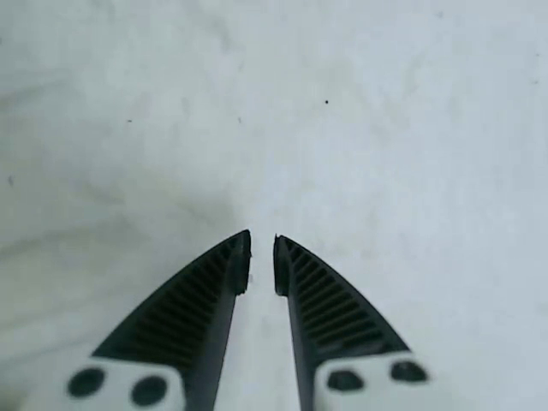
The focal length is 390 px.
I'd like to know how much farther the point at 514,15 is than the point at 74,104 from where the camera is. In meters, please.
Around 0.050 metres.

I need to know which is nearer the camera, the point at 32,99 or the point at 306,273.
The point at 306,273.

Between the point at 189,61 and the point at 32,99, what's the distance, in meters?
Around 0.057 metres.

the point at 210,272 or the point at 184,134 nearer to camera
The point at 210,272.

